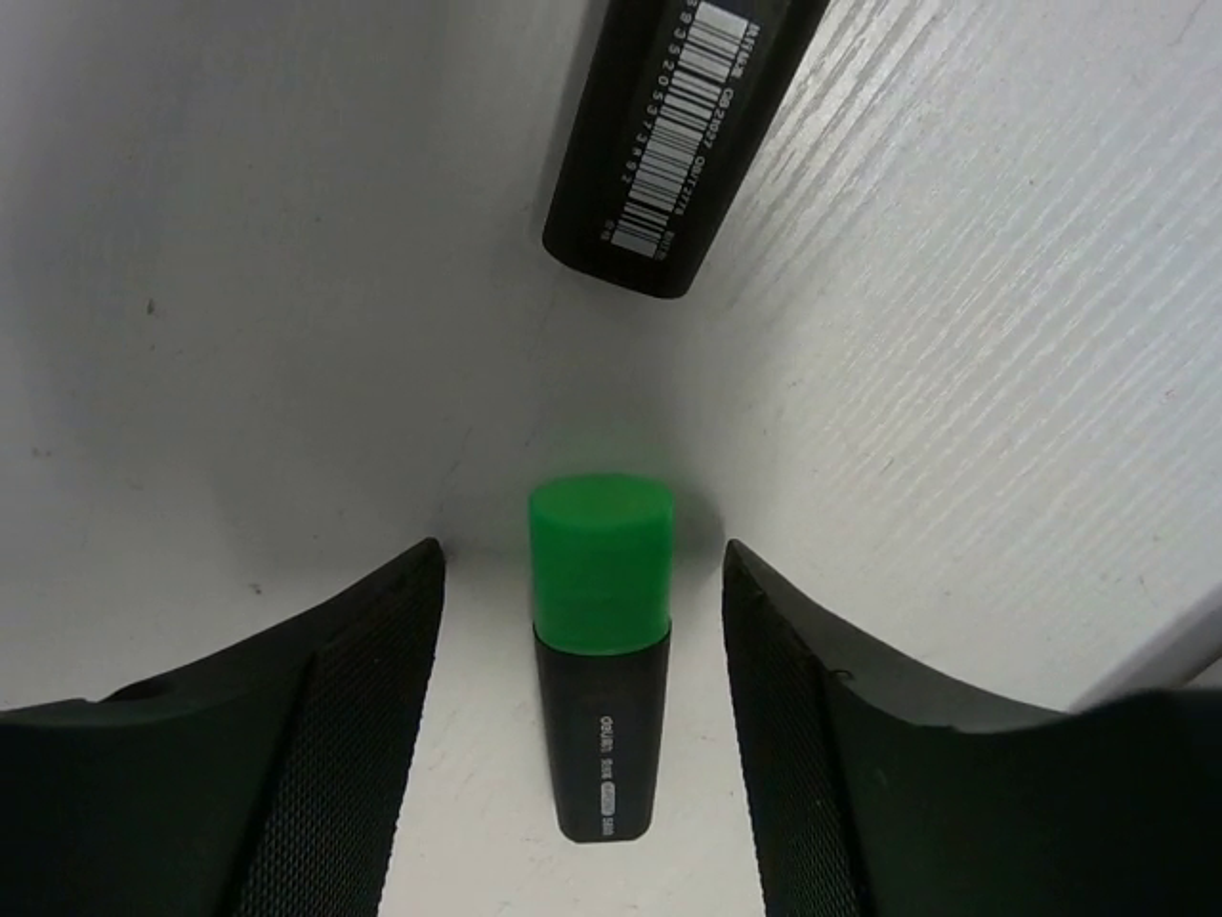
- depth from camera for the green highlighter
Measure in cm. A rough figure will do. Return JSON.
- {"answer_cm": 13}
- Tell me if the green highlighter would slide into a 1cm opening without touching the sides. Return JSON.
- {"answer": false}
